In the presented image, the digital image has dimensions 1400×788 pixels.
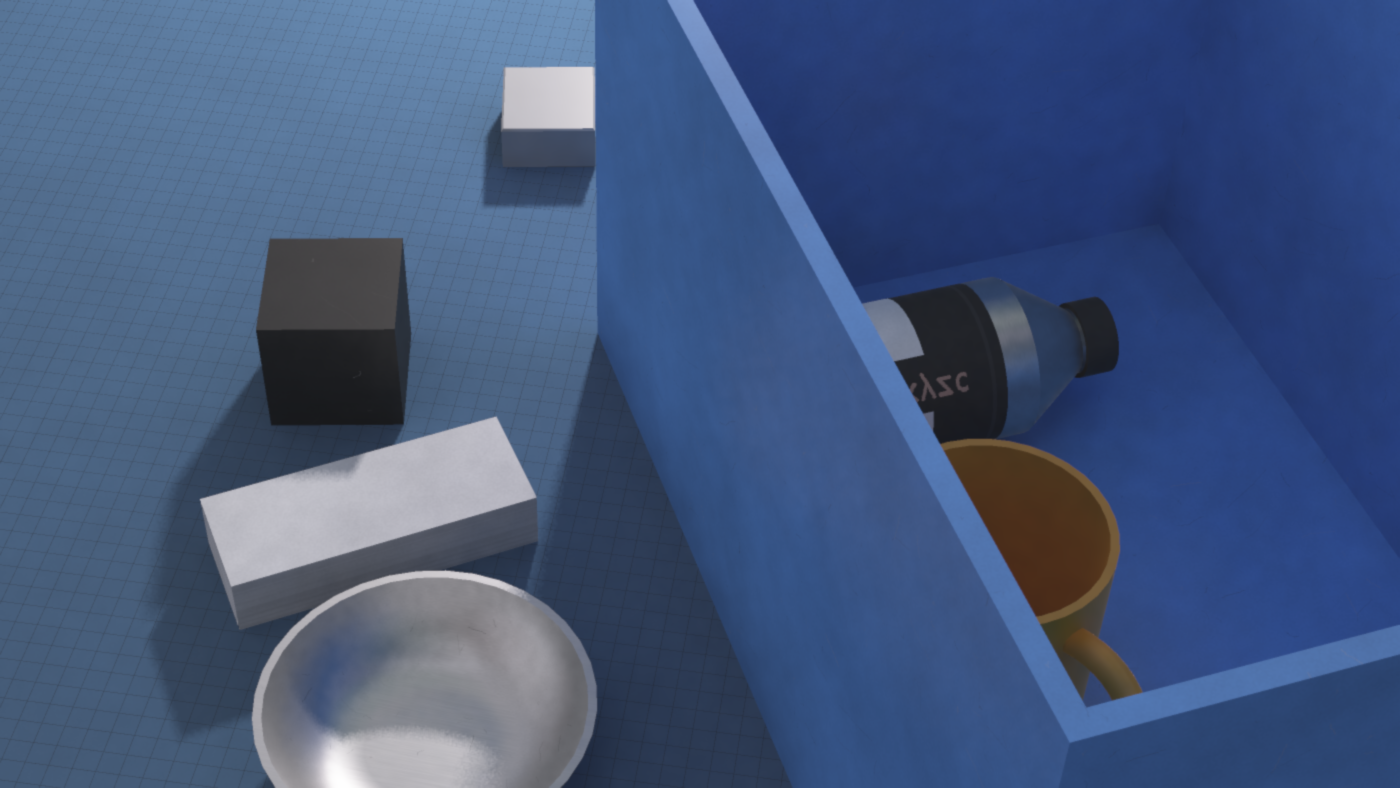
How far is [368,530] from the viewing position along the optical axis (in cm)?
79.4

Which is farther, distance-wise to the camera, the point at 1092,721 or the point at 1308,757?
the point at 1308,757

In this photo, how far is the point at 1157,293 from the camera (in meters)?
0.927

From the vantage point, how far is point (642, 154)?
2.520 ft

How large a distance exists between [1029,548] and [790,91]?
199mm

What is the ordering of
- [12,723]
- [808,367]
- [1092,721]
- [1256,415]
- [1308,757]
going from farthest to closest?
[1256,415], [12,723], [808,367], [1308,757], [1092,721]

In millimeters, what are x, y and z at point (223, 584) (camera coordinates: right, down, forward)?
(-174, 70, 806)

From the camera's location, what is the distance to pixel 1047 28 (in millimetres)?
858

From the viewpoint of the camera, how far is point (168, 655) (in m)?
0.783

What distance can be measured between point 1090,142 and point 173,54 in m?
0.428

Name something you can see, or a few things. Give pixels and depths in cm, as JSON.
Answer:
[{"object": "block", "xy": [335, 331], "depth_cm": 82.8}]

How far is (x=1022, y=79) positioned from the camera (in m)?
0.872

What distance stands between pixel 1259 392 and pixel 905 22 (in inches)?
8.29

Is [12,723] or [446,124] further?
[446,124]

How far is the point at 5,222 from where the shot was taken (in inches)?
37.12

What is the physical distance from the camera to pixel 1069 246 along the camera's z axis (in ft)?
3.105

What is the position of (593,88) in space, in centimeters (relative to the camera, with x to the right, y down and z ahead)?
(-4.8, -13.7, 98.5)

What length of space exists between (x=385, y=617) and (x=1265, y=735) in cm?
35.1
